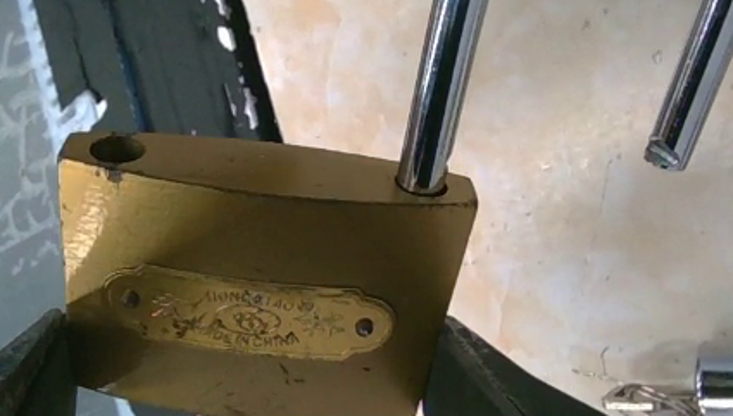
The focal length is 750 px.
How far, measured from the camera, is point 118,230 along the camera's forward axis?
115 millimetres

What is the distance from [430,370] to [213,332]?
3.9 centimetres

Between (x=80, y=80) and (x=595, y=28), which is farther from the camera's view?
(x=80, y=80)

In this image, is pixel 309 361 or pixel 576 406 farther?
pixel 309 361

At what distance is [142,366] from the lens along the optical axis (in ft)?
0.416

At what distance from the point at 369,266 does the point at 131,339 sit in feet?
0.140

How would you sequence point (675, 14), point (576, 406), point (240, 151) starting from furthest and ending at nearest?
point (675, 14), point (240, 151), point (576, 406)

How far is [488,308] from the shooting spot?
0.248m

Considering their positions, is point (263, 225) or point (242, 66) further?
point (242, 66)

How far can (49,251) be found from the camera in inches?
14.44

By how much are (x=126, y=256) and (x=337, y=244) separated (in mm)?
34

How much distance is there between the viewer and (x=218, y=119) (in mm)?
306

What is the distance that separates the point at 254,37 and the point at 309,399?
19.6 cm

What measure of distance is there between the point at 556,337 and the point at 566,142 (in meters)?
0.060

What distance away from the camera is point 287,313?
4.77 inches

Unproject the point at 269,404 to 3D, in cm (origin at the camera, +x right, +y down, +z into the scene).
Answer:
(-1.7, 3.5, 13.2)

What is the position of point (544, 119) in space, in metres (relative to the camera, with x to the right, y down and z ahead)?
(0.053, -0.027, 0.236)

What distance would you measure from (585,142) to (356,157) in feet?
0.408

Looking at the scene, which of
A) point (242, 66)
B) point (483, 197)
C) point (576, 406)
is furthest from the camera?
point (242, 66)

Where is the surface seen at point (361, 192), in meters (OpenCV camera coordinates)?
(-0.001, -0.002, 0.116)

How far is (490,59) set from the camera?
244 millimetres

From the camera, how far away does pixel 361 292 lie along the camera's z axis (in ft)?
0.397

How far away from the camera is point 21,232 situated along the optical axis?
378 mm
